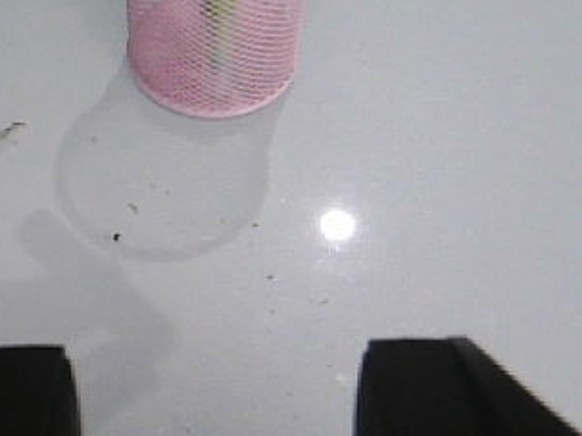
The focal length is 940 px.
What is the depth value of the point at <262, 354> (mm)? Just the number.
367

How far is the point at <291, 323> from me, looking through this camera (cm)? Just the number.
37.5

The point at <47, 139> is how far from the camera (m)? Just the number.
0.412

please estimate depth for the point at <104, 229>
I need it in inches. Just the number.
15.3

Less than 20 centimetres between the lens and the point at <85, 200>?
no

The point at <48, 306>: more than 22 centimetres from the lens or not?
yes

